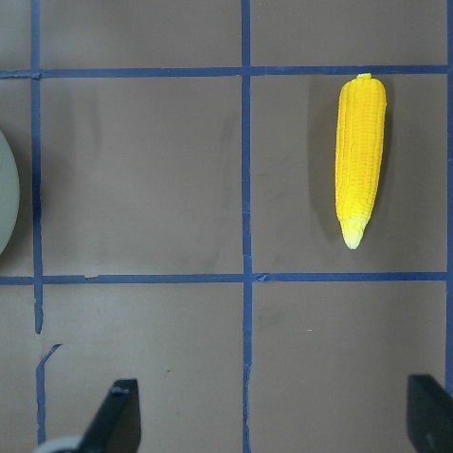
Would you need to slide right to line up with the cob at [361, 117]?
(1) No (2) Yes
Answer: (2) Yes
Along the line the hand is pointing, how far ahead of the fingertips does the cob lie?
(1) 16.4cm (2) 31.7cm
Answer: (2) 31.7cm
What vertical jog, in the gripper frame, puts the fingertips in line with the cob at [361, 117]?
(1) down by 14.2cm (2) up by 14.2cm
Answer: (2) up by 14.2cm
